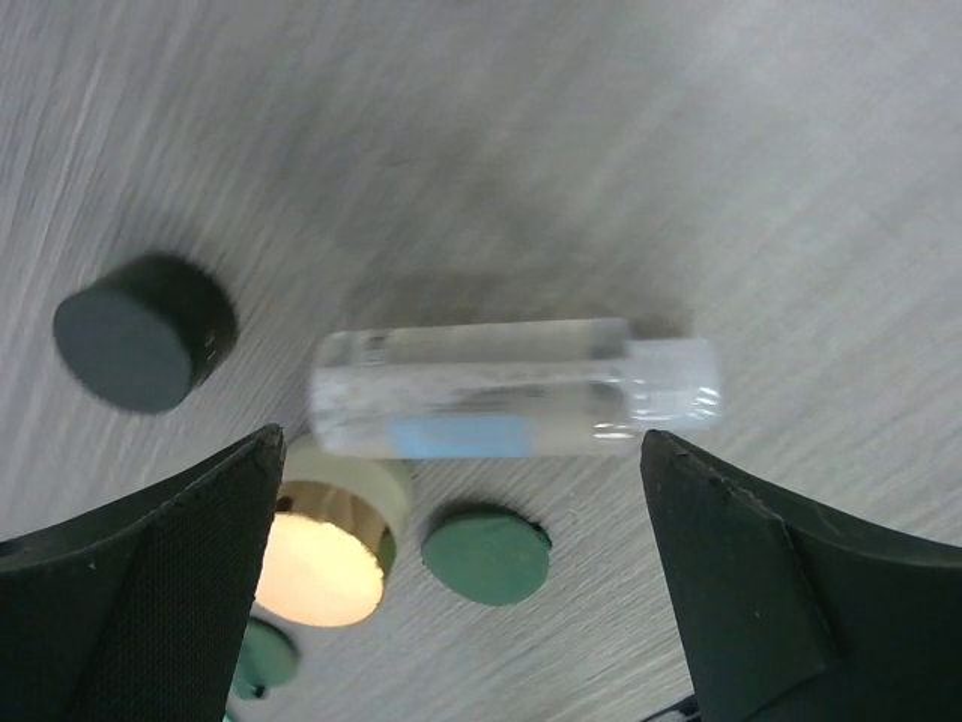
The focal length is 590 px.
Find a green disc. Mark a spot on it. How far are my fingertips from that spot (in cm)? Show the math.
Where the fingertips would meet: at (469, 436), depth ≈ 14.9 cm
Green disc: at (486, 555), depth ≈ 23.6 cm
Forward = object depth - fingertip depth = 23.6 - 14.9 = 8.7 cm
Right of the fingertips ≈ 0.5 cm
Down from the fingertips ≈ 5.8 cm
Straight-line distance = √(forward² + right² + down²) = √(8.7² + 0.5² + 5.8²) = 10.5 cm
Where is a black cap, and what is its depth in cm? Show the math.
Pixel: (142, 337)
Edge pixels: (84, 386), (204, 274)
Apparent span = √((204 - 84)² + (386 - 274)²) = 164 px
Real span ≈ 5.1 cm
Depth = focal length × real span / apparent span = 590 × 5.1 / 164 = 18.3 cm
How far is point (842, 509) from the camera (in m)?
0.214
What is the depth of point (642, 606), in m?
0.254
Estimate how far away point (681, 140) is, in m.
0.161
